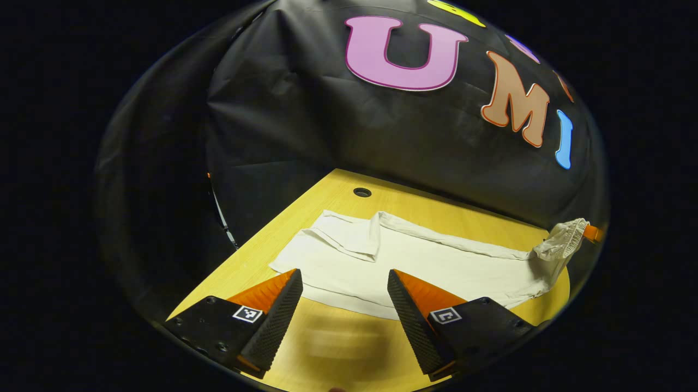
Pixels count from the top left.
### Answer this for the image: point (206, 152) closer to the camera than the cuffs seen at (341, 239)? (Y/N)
N

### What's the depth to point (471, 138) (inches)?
about 14 inches

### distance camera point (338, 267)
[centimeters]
about 27 centimeters

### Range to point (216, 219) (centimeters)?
about 52 centimeters

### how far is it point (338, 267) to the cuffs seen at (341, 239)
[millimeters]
about 65 millimeters

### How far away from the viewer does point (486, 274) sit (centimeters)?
about 26 centimeters

